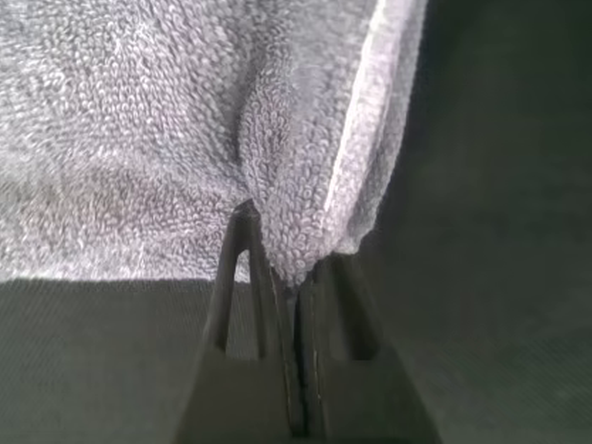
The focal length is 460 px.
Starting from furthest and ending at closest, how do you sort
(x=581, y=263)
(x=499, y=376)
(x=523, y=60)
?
(x=499, y=376), (x=581, y=263), (x=523, y=60)

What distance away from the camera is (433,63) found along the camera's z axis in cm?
12.0

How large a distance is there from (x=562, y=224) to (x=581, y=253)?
0.039 feet

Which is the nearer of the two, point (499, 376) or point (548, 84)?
point (548, 84)

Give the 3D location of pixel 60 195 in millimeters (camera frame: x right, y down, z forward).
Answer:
(-75, -9, 139)

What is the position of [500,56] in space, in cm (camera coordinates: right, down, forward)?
(4.9, -4.1, 12.0)

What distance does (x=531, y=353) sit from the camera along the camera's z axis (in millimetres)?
161

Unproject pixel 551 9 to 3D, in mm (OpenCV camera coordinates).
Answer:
(59, -50, 115)

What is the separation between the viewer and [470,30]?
11.7 cm

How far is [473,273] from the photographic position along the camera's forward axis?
5.78 inches

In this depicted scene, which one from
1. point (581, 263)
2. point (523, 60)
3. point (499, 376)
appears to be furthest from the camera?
point (499, 376)

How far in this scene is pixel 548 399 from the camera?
0.17 m

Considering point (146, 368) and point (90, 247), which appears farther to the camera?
point (146, 368)

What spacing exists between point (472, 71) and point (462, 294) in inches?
2.66

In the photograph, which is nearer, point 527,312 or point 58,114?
point 58,114

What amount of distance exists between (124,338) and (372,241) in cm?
9.5

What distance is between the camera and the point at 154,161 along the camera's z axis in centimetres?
13.3

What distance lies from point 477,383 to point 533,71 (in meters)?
0.10

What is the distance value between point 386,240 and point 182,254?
0.210 ft

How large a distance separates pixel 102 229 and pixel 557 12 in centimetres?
13.6

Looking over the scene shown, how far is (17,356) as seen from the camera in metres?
0.17

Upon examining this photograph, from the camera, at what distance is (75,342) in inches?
6.40

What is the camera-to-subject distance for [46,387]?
0.17 m
